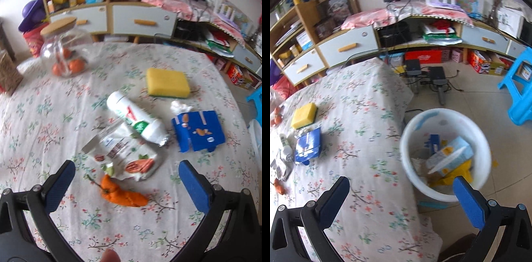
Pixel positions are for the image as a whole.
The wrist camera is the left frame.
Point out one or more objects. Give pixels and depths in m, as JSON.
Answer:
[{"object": "white tube", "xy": [136, 117], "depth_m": 0.183}, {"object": "nut wrapper", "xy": [123, 157], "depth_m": 0.184}, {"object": "floral table", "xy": [30, 125], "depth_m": 0.192}, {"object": "orange peel", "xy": [123, 195], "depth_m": 0.152}, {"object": "blue carton", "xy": [197, 131], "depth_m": 0.192}]

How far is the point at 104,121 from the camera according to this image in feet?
0.684

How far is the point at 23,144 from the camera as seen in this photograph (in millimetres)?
175

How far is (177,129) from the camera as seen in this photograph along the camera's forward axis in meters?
0.208

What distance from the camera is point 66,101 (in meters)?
0.218

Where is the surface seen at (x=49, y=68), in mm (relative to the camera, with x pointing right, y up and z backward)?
(-184, 141, -210)

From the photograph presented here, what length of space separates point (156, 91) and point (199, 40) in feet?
2.826

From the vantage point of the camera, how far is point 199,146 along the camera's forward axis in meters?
0.181

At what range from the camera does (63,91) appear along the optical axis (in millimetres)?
227

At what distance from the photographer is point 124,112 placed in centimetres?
18.9

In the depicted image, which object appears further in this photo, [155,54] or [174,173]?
[155,54]

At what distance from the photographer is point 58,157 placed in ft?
0.576

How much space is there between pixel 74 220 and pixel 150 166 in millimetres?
148

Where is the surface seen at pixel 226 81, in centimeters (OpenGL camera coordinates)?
(86.0, 43.1, -79.3)

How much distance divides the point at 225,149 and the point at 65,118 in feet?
1.073

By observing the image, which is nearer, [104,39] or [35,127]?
[35,127]

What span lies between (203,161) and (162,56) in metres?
0.292

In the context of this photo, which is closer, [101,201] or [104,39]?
[101,201]
